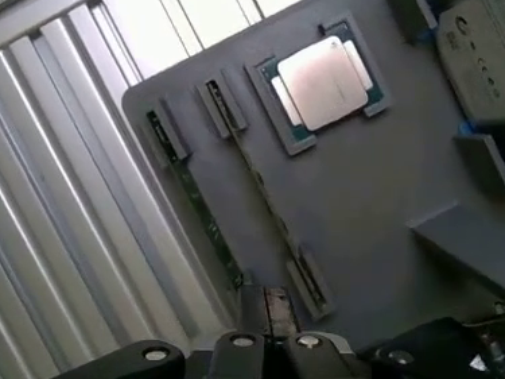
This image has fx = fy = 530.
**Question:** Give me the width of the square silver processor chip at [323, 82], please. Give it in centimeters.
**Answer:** My estimate is 4.9 centimeters.

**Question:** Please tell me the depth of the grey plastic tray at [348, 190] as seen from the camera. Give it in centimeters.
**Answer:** Somewhere near 30.2 centimeters.

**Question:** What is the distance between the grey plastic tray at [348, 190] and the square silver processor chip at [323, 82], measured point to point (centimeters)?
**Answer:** About 6.4 centimeters apart.

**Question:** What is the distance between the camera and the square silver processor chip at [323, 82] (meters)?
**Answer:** 0.286 meters or so.

